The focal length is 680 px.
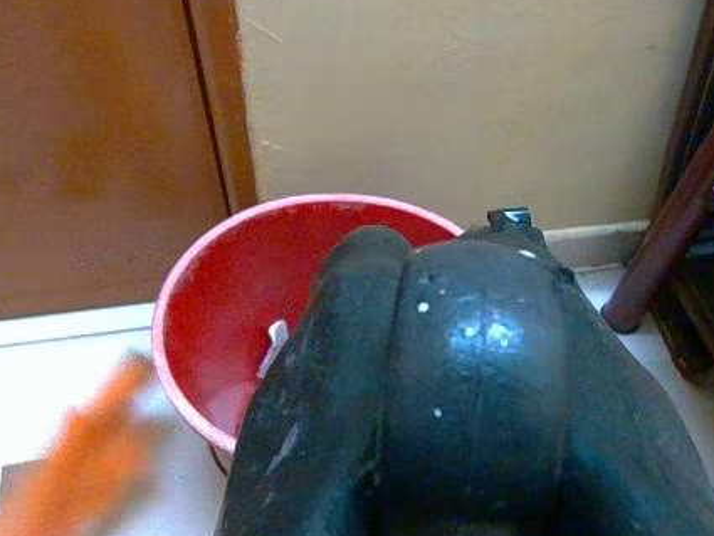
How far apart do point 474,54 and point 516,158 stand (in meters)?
0.163

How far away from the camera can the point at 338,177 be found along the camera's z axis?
2.433ft

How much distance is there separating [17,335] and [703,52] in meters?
0.834

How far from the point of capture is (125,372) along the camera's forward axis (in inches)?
26.94

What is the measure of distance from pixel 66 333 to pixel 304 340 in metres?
0.875

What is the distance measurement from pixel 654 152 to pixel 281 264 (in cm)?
45.1

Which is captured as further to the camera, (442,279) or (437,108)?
(437,108)

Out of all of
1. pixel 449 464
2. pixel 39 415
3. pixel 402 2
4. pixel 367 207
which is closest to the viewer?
pixel 449 464

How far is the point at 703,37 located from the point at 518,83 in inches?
6.85

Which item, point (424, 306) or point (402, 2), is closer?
point (424, 306)

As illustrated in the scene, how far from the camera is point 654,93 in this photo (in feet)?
2.293

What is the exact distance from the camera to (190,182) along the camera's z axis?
2.374ft

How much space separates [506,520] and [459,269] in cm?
2.2

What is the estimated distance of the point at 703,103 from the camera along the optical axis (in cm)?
64.3

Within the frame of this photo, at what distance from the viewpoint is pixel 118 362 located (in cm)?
84.4

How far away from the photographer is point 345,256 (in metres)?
0.078

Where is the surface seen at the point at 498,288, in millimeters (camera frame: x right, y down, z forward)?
(13, 2, 65)

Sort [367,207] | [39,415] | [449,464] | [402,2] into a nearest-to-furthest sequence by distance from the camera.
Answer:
[449,464] < [402,2] < [367,207] < [39,415]

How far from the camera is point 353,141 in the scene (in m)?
0.701

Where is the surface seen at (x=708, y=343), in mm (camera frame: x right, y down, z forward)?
(403, 86, 774)

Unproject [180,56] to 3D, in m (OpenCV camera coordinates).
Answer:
(-0.154, -0.186, 0.591)

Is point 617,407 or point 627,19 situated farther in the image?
point 627,19

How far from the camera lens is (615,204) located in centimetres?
85.0
